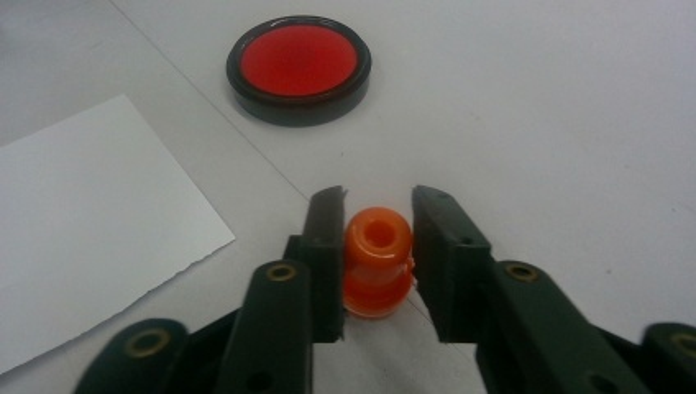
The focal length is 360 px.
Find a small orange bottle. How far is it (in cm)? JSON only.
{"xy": [378, 279], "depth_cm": 8.8}
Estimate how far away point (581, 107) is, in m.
0.171
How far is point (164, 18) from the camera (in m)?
0.209
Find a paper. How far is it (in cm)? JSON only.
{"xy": [109, 219], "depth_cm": 13.6}
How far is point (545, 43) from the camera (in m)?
0.198
